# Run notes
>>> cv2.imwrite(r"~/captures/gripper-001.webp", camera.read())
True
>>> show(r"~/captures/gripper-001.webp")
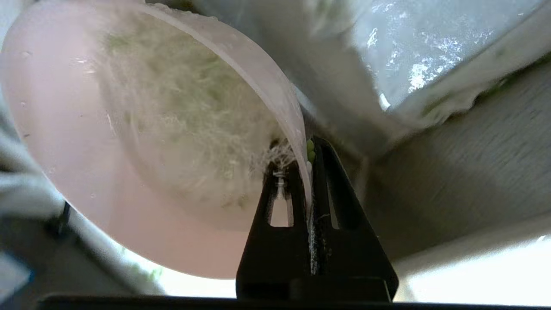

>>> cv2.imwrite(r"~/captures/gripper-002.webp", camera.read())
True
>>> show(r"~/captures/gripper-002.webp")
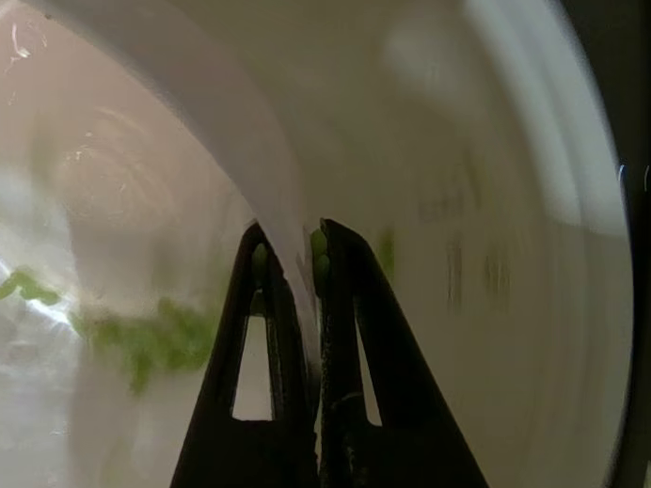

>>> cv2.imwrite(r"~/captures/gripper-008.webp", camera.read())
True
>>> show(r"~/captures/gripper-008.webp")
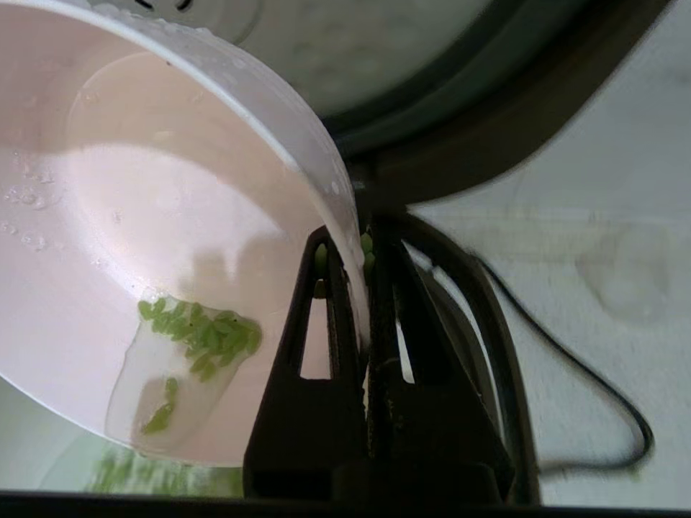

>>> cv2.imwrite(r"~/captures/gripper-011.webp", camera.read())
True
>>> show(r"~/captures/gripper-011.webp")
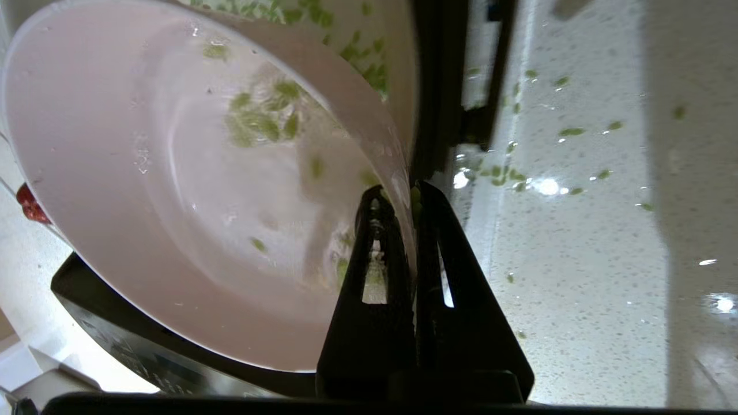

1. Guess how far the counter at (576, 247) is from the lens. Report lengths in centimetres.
31 cm
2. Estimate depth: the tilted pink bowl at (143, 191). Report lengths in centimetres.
19 cm
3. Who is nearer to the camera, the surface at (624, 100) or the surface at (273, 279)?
the surface at (273, 279)
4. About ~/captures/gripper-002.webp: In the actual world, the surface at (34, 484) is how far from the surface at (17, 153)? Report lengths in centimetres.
10 cm
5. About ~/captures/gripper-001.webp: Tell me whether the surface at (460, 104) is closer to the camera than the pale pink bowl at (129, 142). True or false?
false
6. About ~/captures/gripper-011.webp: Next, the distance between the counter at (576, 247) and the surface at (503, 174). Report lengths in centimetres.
9 cm
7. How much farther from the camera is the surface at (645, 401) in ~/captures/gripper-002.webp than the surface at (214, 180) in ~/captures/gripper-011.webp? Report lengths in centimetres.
10 cm
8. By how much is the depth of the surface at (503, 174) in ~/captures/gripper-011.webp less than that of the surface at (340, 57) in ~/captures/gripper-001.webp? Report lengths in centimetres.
6 cm
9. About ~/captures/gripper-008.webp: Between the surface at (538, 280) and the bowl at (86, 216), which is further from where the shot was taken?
the surface at (538, 280)
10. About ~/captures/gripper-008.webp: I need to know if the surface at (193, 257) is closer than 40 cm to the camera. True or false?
true
